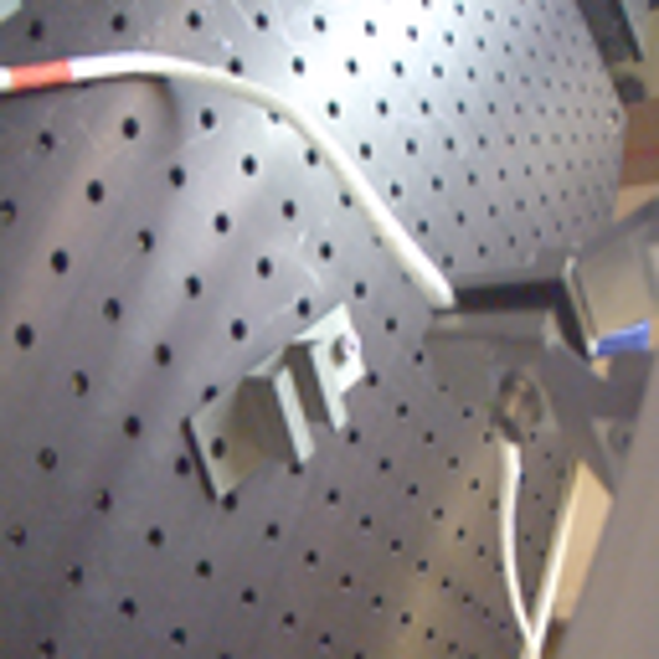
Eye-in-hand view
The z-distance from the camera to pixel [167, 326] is 21 cm.
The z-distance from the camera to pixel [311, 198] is 25 cm.
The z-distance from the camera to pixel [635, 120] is 108 cm.
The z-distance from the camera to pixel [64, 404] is 18 cm.
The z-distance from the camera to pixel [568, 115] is 42 cm.
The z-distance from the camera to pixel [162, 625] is 20 cm.
